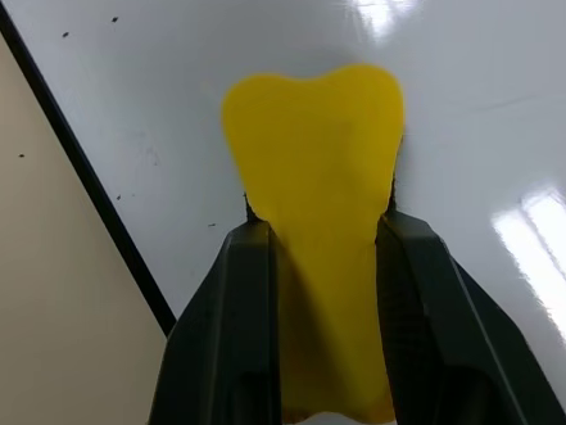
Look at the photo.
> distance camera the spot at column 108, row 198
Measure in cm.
~13 cm.
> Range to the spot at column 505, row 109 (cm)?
~12 cm.
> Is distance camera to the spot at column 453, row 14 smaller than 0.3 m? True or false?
True.
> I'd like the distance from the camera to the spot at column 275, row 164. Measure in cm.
~9 cm.
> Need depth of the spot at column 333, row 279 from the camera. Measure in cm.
~9 cm.
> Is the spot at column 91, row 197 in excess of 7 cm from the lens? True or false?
True.
